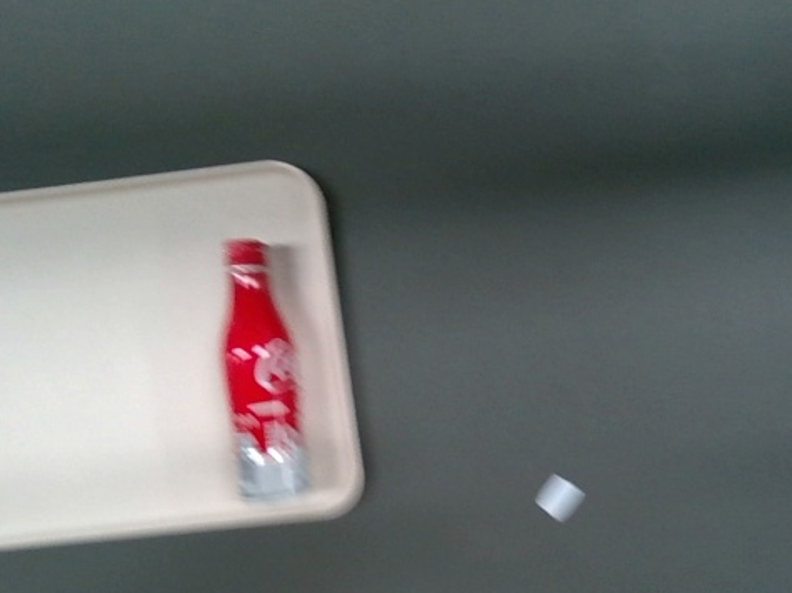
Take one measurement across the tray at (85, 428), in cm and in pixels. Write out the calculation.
True span ≈ 27.2 cm
Edges: (117, 180), (151, 534)
Apparent span = √((151 - 117)² + (534 - 180)²) = 356 px
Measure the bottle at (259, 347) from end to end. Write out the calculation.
True span ≈ 18.7 cm
Edges: (252, 240), (271, 498)
Apparent span = √((271 - 252)² + (498 - 240)²) = 259 px
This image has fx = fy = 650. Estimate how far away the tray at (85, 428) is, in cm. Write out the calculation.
Depth = focal length · true span / apparent span = 650 · 27.2 / 356 = 49.7 cm
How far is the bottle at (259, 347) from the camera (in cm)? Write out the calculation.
Depth = focal length · true span / apparent span = 650 · 18.7 / 259 = 46.9 cm
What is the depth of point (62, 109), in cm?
46.5
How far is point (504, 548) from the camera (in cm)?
51.2
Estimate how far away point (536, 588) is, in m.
0.516
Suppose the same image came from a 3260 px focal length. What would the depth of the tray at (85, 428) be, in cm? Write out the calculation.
Depth = focal length · true span / apparent span = 3260 · 27.2 / 356 = 249.1 cm
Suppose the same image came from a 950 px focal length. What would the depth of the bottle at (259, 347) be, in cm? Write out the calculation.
Depth = focal length · true span / apparent span = 950 · 18.7 / 259 = 68.6 cm
